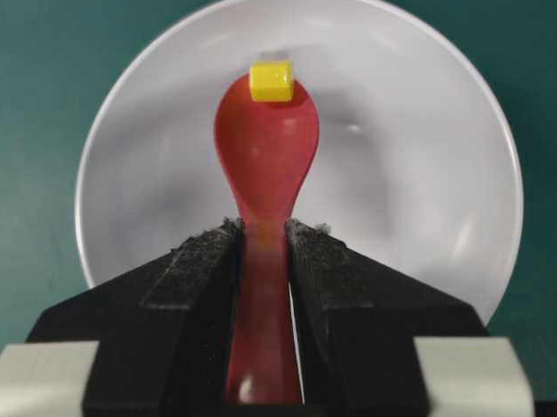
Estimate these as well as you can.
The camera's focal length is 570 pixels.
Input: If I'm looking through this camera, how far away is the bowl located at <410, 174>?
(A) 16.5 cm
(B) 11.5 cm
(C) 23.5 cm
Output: (C) 23.5 cm
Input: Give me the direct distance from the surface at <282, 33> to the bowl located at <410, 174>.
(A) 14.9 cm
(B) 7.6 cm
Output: (B) 7.6 cm
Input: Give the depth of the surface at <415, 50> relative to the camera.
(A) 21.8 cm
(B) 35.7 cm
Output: (A) 21.8 cm
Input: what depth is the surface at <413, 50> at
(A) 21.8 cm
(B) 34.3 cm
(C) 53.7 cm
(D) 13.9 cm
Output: (A) 21.8 cm
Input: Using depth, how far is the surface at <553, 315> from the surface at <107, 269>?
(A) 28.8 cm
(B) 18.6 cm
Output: (B) 18.6 cm
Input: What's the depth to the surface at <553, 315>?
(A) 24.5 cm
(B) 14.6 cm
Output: (A) 24.5 cm
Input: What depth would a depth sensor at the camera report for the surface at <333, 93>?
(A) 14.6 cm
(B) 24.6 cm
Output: (B) 24.6 cm
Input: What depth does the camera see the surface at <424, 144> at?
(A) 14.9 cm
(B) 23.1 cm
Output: (B) 23.1 cm
